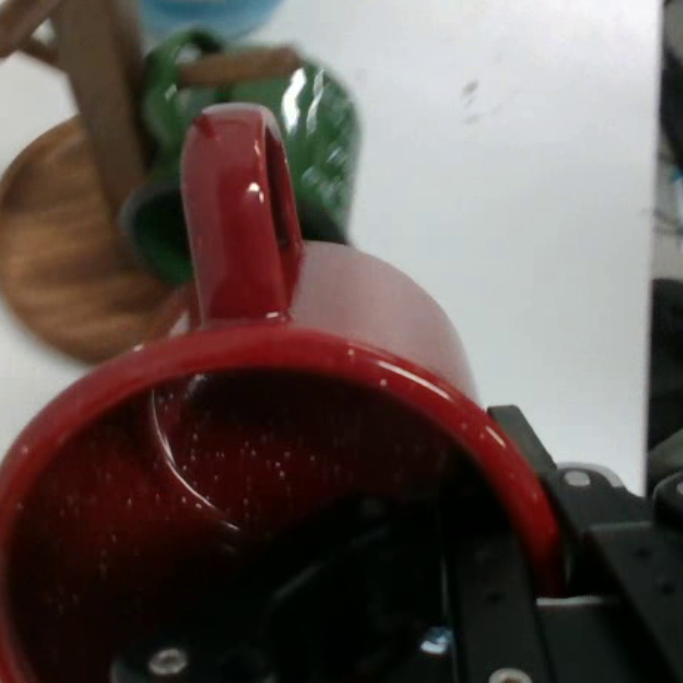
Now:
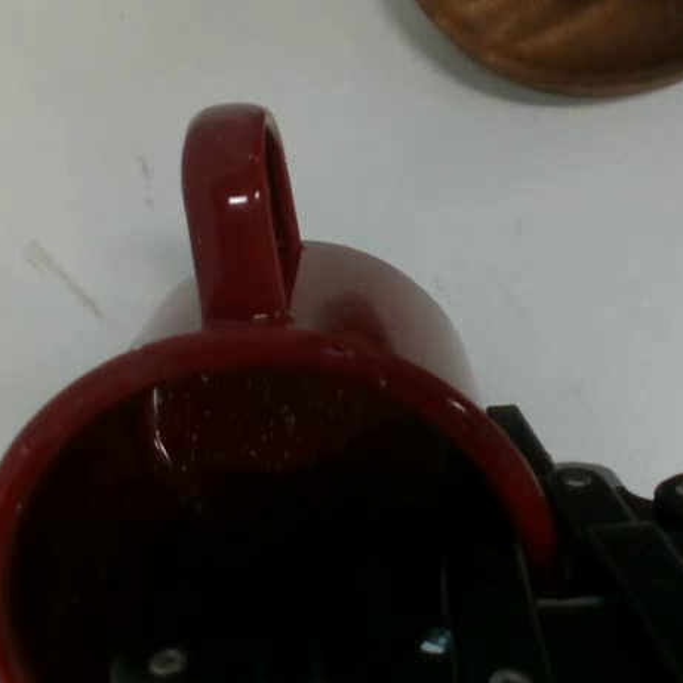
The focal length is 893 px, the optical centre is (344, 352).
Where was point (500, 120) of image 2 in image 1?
[42, 372]
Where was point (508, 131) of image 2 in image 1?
[46, 381]
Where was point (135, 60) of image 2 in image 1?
out of view
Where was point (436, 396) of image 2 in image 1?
moved
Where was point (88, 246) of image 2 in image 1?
out of view
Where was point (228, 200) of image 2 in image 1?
moved
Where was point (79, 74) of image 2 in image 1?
out of view
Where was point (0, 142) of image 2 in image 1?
out of view
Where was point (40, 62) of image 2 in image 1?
out of view
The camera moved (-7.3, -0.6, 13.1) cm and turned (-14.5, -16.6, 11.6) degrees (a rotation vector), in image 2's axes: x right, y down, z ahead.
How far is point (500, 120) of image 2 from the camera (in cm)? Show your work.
Same point in image 1: (42, 372)
Lens distortion: small
Without the rotation = (42, 372) rotated by (14.5, 16.6, -11.6) degrees = (295, 181)
Parallax in x = 295 - 500 = -205 px
Pixels from centre = 295 - 344 = -49 px
Depth = (focal length * move right - pixels from centre * move ahead) / parallax = (893 * (-7.3) - (-49) * 13.1) / (-205) = (-6518.9 - (-641.9)) / (-205) = -5877 / (-205) = 28.7 cm
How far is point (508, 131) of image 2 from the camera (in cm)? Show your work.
Same point in image 1: (46, 381)
Lens distortion: small
Without the rotation = (46, 381) rotated by (14.5, 16.6, -11.6) degrees = (301, 188)
Parallax in x = 301 - 508 = -207 px
Pixels from centre = 301 - 344 = -43 px
Depth = (focal length * move right - pixels from centre * move ahead) / parallax = (893 * (-7.3) - (-43) * 13.1) / (-207) = (-6518.9 - (-563.3)) / (-207) = -5955.6 / (-207) = 28.8 cm
